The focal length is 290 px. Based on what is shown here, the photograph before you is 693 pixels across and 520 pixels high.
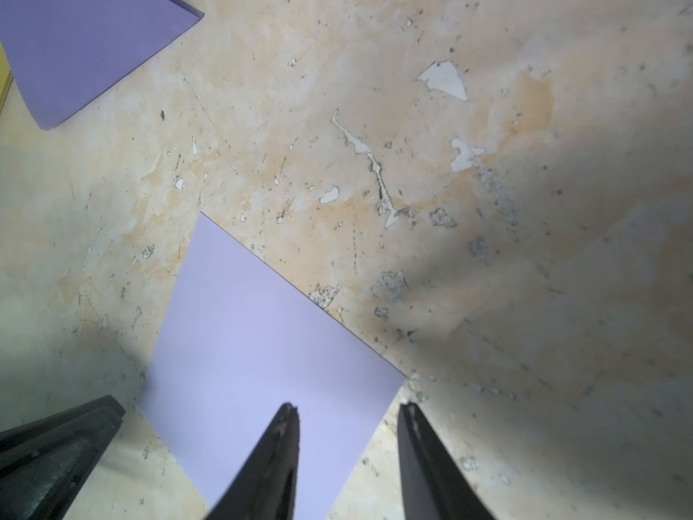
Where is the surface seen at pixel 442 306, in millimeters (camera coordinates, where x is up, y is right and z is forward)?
(-17, 38, 117)

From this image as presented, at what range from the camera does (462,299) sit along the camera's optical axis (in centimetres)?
11.3

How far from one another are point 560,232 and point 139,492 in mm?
301

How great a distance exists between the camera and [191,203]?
0.179m

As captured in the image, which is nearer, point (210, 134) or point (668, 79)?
point (668, 79)

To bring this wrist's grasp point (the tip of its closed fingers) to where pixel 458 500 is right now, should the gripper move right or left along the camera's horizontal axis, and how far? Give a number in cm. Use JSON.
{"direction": "right", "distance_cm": 2.4}

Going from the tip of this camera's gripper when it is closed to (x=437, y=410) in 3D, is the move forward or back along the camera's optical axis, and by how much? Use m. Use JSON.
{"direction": "forward", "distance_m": 0.023}

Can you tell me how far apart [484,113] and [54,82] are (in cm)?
29.8

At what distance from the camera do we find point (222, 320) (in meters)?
0.170

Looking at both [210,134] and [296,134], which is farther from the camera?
[210,134]

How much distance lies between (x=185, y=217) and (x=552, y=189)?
19.1 cm

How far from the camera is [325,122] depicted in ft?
0.447

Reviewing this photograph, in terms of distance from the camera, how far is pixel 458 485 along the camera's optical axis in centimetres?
6.4

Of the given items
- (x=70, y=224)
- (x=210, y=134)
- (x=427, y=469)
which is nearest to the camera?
(x=427, y=469)

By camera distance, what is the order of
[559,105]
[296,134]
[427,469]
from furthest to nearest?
1. [296,134]
2. [559,105]
3. [427,469]

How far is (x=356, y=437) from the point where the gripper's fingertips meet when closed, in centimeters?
4.7

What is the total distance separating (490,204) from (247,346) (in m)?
0.136

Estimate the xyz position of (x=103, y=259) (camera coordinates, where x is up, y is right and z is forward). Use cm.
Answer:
(0.1, -19.2, 22.5)

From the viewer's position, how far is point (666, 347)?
0.295 ft

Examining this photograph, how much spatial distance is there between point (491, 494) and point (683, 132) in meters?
0.127

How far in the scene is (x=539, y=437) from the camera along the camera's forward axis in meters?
0.104

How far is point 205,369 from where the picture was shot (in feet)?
0.580

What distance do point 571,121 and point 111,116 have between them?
0.286 metres

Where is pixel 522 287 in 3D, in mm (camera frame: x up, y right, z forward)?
(-9, 62, 105)

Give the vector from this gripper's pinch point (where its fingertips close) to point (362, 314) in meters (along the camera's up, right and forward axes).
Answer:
(0.026, 0.009, 0.035)

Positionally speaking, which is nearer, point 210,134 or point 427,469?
point 427,469

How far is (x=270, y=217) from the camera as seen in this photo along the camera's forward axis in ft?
0.499
